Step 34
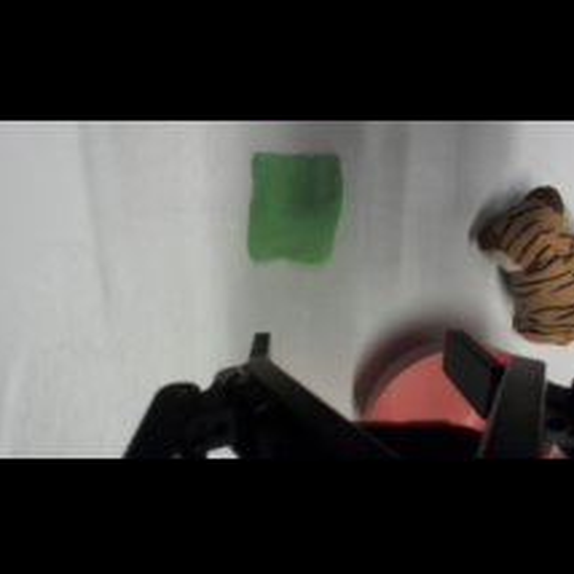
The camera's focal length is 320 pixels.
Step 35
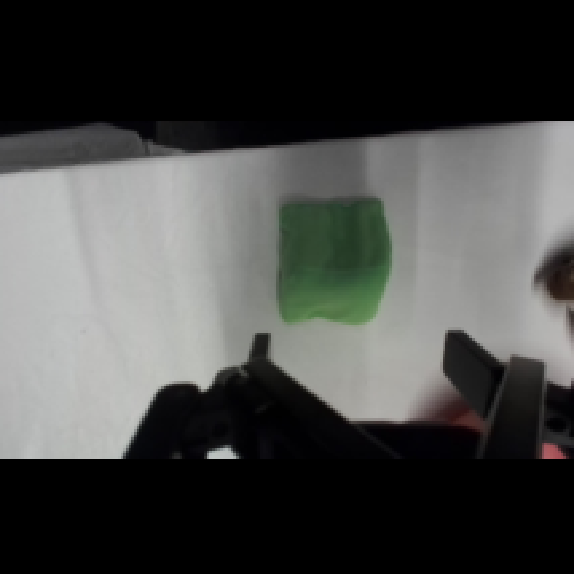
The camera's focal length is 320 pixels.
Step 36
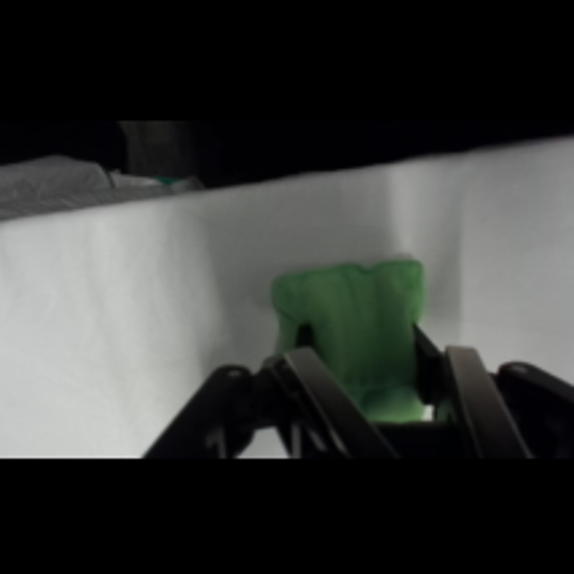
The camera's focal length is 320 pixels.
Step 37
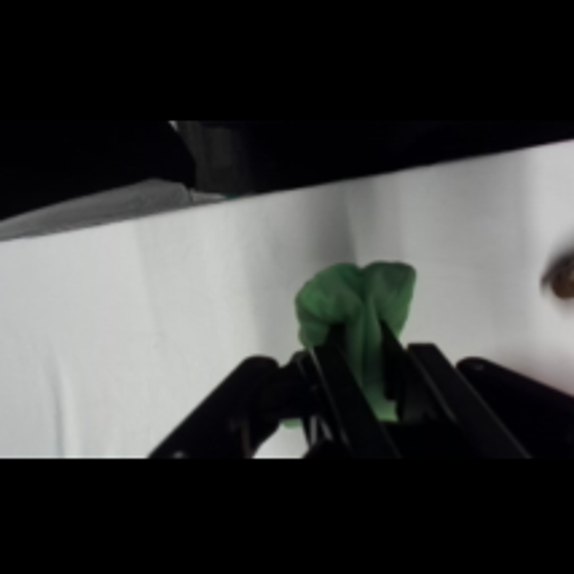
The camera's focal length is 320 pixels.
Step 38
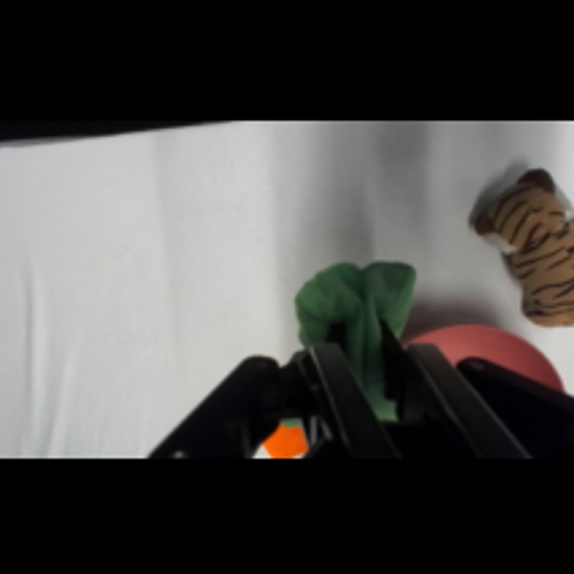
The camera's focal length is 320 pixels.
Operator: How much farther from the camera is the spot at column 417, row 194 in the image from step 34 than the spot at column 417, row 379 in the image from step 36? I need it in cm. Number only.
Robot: 17.6
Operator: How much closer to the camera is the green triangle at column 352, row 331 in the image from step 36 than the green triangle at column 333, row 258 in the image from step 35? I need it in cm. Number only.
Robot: 8.9
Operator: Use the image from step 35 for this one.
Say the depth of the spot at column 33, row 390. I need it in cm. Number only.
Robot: 29.8
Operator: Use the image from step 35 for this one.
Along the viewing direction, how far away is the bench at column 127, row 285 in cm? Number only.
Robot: 27.4
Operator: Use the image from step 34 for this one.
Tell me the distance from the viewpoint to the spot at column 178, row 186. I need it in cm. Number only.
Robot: 30.6
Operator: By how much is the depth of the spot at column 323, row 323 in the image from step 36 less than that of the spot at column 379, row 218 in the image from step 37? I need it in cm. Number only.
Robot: 16.4
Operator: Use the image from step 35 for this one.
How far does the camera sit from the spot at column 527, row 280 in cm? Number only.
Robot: 26.6
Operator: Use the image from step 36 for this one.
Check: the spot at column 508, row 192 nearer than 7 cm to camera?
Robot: Nope
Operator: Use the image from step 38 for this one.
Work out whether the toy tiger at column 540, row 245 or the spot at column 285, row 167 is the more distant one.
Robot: spot at column 285, row 167
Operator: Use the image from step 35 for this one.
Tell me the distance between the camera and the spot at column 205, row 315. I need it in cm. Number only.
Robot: 27.9
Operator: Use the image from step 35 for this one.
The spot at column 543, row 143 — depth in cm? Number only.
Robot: 24.4
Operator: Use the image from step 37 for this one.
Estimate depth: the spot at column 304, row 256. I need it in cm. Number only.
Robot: 31.7
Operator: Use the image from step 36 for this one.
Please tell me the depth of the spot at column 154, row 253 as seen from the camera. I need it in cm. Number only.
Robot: 16.8
